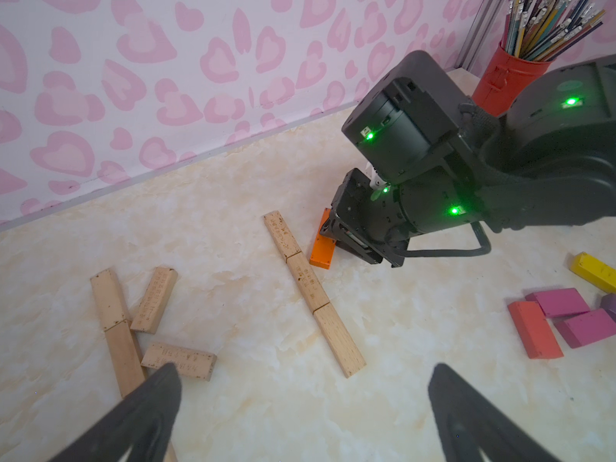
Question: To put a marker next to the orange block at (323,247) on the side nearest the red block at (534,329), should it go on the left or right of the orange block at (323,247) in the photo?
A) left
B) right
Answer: B

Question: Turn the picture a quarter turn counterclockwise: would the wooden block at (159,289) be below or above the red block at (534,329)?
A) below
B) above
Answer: A

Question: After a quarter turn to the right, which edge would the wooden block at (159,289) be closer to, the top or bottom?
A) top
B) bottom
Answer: A

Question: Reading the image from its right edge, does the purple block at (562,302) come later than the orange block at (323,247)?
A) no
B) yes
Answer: A

